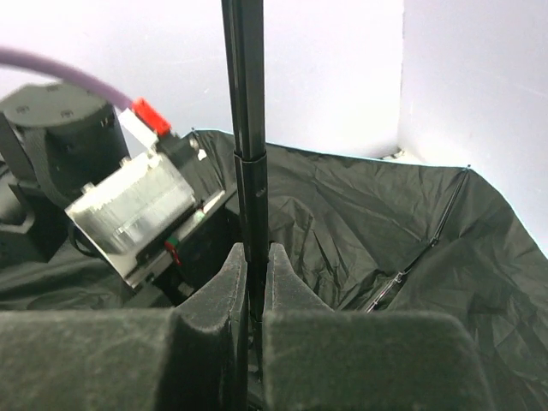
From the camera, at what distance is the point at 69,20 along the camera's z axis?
1.668 feet

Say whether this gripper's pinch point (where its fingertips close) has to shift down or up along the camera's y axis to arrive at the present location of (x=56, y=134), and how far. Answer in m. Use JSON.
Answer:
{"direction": "up", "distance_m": 0.059}

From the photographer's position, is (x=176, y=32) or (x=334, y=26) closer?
(x=176, y=32)

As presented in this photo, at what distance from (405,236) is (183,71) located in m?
0.466

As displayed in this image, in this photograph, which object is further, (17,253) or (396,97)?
(396,97)

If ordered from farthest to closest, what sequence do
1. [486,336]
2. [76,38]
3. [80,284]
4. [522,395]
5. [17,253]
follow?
1. [76,38]
2. [80,284]
3. [486,336]
4. [522,395]
5. [17,253]

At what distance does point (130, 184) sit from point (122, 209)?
13 millimetres

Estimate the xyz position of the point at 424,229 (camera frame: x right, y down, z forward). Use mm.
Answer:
(205, 31, 463)

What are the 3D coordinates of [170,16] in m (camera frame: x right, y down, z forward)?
(-0.172, -0.311, 0.544)

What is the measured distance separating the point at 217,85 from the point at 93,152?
47.5cm

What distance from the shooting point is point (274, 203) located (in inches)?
19.86

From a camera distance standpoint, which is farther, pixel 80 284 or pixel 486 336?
pixel 80 284

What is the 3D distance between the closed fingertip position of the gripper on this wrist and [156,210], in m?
0.050

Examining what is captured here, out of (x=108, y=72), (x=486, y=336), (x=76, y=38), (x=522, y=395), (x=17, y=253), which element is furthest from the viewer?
(x=108, y=72)

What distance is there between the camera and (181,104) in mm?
631

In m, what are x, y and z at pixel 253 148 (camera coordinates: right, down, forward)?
(-0.006, -0.014, 0.083)

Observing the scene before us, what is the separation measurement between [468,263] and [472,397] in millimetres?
449

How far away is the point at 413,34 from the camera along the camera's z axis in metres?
0.641

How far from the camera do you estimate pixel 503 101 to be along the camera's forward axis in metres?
0.495

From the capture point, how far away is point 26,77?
529 mm

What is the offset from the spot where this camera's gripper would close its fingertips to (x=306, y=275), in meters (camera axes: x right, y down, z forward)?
(0.044, 0.067, 0.281)

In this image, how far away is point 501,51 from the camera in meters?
0.471

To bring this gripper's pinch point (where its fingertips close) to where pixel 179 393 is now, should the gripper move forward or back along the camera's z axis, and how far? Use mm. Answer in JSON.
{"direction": "back", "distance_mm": 109}

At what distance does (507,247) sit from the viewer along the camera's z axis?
1.395ft

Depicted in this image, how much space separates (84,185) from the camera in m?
0.202

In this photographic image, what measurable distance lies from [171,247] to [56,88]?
0.127 metres

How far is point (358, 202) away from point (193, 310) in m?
0.448
